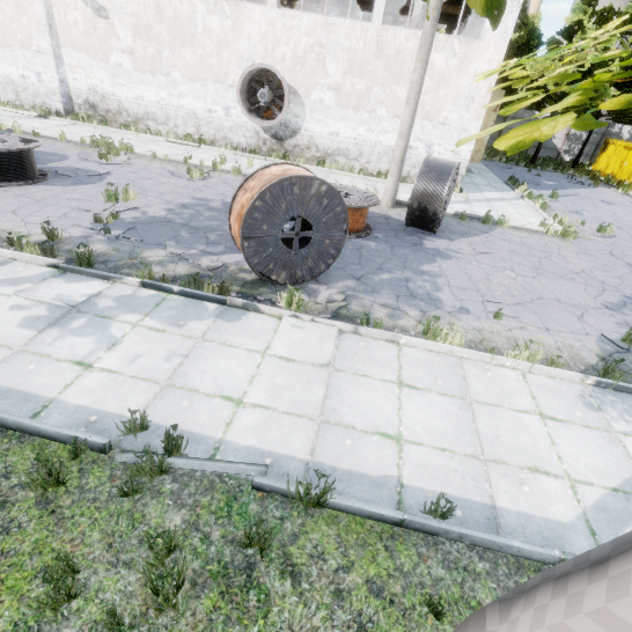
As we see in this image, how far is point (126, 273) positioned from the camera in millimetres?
6834

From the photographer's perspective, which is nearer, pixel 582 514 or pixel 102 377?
pixel 582 514

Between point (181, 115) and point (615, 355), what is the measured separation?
1843cm

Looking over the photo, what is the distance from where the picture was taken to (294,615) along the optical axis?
285cm

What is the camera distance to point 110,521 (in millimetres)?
3256

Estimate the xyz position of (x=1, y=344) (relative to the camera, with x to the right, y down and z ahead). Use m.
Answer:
(-4.09, 0.37, 4.91)

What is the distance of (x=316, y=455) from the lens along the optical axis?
13.4 ft

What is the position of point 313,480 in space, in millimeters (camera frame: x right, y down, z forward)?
(-26, 1717, 3826)

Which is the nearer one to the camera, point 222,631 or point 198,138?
point 222,631

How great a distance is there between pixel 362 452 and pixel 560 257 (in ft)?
33.5

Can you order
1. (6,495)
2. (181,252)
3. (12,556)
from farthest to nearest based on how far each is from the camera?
(181,252), (6,495), (12,556)

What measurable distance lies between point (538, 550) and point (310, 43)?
17.4m

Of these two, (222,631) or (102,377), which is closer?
(222,631)

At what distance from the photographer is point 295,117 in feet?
53.2

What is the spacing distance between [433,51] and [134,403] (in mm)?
16200

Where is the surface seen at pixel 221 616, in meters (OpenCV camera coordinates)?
(-0.71, 2.28, 2.79)

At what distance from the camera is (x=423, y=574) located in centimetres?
320

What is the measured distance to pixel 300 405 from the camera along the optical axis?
4.68 m

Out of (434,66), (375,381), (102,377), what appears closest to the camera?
(102,377)

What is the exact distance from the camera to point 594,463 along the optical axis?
450cm

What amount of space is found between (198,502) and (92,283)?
181 inches

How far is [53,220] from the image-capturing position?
27.3 ft

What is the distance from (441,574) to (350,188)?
9.76 m
